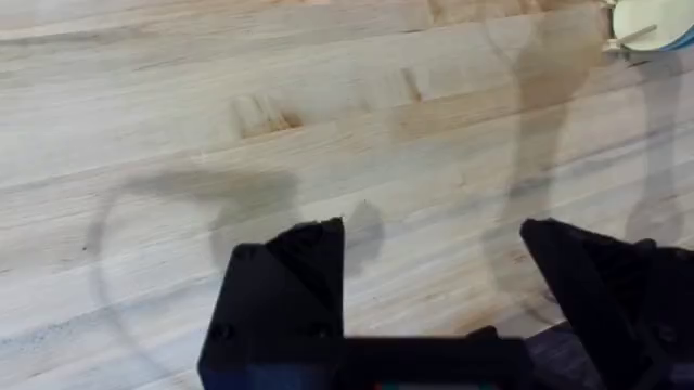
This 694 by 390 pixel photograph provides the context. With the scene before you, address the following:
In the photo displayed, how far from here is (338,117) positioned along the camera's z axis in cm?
48.1

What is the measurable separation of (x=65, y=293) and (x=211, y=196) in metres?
0.168

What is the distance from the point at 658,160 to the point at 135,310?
793 millimetres

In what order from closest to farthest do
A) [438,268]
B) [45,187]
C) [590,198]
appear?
[45,187]
[438,268]
[590,198]

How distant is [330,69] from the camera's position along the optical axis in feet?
1.571

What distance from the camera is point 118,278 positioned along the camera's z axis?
0.406 m

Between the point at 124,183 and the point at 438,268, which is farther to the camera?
the point at 438,268

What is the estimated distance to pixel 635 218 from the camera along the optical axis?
63.1cm

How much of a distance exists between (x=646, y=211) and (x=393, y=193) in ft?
1.475

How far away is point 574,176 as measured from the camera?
0.593 m

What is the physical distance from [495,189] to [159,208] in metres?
0.427

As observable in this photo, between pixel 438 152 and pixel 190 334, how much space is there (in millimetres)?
371

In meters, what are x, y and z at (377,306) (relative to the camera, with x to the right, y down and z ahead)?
(0.043, 0.134, 0.494)

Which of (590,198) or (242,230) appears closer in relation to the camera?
(242,230)

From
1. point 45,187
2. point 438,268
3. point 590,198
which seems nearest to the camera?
point 45,187

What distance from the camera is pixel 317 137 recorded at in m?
0.473

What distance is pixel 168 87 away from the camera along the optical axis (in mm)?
423

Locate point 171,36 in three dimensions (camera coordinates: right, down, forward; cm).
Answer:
(-18.5, -17.5, 42.5)

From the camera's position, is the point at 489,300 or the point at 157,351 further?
the point at 489,300

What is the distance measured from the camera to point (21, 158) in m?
0.382

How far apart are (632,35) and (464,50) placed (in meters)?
0.272

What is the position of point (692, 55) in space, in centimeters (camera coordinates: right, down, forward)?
(59.7, -24.6, 67.7)

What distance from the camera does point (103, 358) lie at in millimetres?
401
